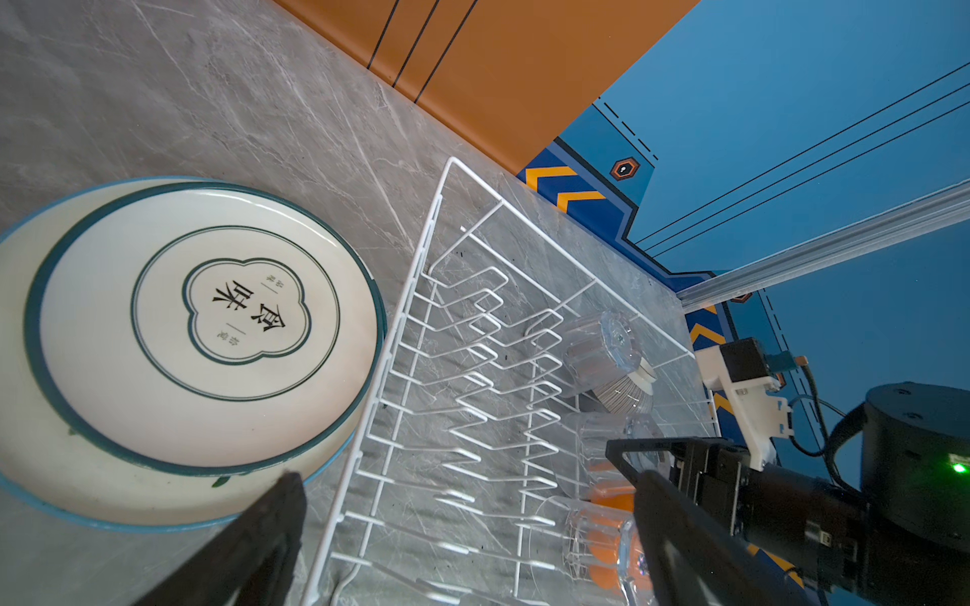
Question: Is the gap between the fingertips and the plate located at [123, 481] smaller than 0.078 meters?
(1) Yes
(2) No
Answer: (2)

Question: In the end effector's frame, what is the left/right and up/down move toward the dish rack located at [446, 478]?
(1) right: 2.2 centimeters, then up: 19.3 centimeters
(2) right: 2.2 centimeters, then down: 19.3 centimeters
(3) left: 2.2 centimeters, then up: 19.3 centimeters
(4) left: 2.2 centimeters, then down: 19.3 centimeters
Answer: (4)

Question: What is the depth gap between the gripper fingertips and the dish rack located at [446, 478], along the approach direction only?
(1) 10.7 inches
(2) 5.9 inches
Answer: (2)

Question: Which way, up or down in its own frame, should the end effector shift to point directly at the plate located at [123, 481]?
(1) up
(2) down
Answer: (2)

